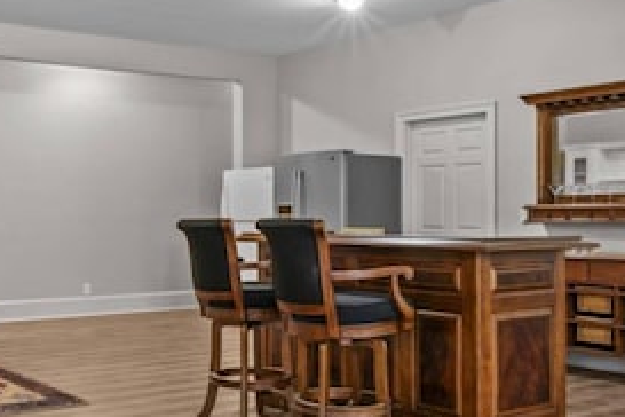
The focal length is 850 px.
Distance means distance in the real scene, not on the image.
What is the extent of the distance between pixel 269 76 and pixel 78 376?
4.68m

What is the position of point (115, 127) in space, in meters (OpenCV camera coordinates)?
(-2.20, -0.91, 9.34)

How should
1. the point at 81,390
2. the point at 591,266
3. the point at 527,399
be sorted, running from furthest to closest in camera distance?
the point at 591,266
the point at 81,390
the point at 527,399

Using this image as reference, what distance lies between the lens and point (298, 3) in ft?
23.0

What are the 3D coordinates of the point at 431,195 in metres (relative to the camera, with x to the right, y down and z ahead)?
(1.01, -0.11, 7.90)

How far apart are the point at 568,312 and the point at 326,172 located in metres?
2.57

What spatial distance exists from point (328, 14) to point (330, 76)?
4.47 ft

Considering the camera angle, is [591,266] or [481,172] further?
[481,172]

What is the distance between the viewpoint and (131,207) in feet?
31.1

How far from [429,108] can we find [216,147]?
10.7ft

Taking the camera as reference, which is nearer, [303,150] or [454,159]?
[454,159]

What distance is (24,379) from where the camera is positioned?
5402 millimetres

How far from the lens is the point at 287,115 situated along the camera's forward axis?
9.28 metres

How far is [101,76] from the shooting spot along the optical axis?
9239mm

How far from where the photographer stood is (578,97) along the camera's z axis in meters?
6.72

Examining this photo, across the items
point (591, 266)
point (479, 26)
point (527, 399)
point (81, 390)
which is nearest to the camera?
point (527, 399)

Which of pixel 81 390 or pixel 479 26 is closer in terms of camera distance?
pixel 81 390

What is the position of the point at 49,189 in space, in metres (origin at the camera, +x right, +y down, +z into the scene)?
(-2.81, -0.21, 8.80)

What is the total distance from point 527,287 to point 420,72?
4.11m

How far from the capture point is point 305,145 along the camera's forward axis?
9.06m

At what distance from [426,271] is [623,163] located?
2.97 meters

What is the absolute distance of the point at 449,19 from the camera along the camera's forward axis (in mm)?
7694

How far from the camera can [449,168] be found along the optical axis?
7.74 meters
